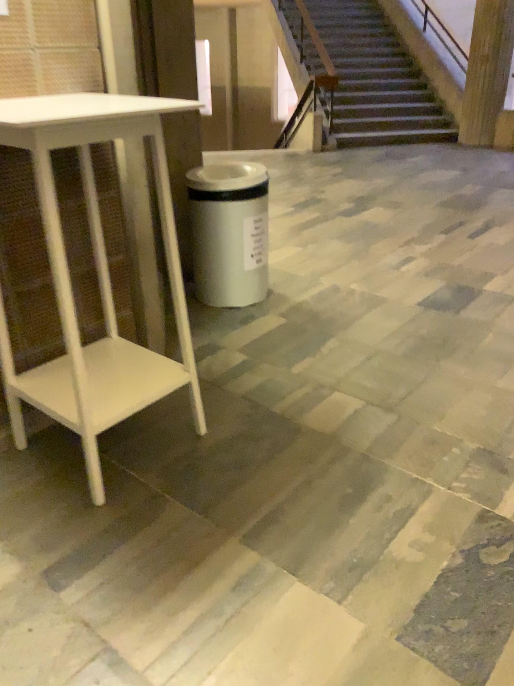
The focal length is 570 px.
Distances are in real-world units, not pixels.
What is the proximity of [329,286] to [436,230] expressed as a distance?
1.44 m

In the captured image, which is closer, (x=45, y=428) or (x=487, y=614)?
(x=487, y=614)

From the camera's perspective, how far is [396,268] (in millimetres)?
3762

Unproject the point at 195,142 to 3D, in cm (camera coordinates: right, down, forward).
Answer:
(-35, -112, 331)

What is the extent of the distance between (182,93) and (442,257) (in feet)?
6.61

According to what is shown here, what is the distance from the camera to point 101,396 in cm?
188

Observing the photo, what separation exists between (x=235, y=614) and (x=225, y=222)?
2.03 m

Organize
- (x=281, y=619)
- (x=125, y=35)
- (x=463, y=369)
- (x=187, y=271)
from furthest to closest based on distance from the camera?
(x=187, y=271), (x=463, y=369), (x=125, y=35), (x=281, y=619)

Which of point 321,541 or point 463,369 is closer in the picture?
point 321,541

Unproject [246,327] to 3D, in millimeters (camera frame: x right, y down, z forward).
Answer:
(-51, -45, 3021)

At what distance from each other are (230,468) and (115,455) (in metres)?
0.43

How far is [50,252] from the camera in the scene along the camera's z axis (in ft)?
4.97

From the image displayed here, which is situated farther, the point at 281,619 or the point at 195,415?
the point at 195,415

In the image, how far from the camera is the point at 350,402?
236 cm

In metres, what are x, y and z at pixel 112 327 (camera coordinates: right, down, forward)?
(-0.57, -0.03, 2.26)

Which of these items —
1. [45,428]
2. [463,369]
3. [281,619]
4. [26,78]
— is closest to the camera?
[281,619]

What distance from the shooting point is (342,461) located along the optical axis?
2.03 meters

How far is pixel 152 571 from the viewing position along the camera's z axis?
5.27ft

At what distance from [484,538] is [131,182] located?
1760mm

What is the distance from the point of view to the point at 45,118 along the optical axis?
1.39m

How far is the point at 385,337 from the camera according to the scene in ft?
9.45

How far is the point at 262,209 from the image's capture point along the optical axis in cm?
314

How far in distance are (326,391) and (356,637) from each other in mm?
1146
